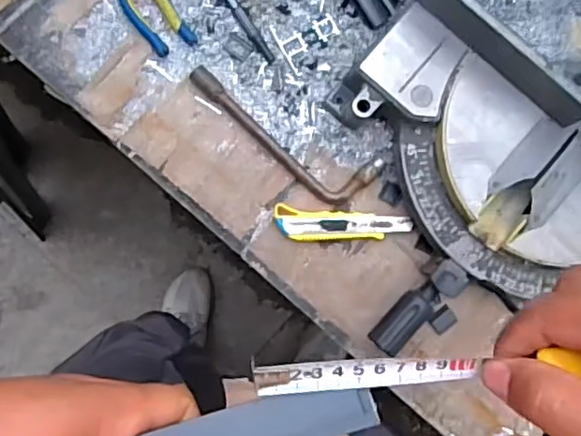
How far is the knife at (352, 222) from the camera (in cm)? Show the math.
Edges: (272, 214), (412, 230)
Physical size across the line of sight ≈ 17.2 cm
Size in pixels = √((412 - 272)² + (230 - 214)²) = 141 px
Focal length ≈ 610 px
Depth = focal length × physical size / size in pixels = 610 × 17.2 / 141 = 74.4 cm
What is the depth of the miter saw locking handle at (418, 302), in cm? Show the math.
Edges: (381, 351), (467, 273)
Physical size across the line of sight ≈ 13.8 cm
Size in pixels = √((467 - 381)² + (351 - 273)²) = 116 px
Depth = focal length × physical size / size in pixels = 610 × 13.8 / 116 = 72.6 cm
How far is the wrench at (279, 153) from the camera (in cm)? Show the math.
Edges: (188, 77), (380, 175)
Physical size across the line of sight ≈ 26.6 cm
Size in pixels = √((380 - 188)² + (175 - 77)²) = 216 px
Depth = focal length × physical size / size in pixels = 610 × 26.6 / 216 = 75.1 cm
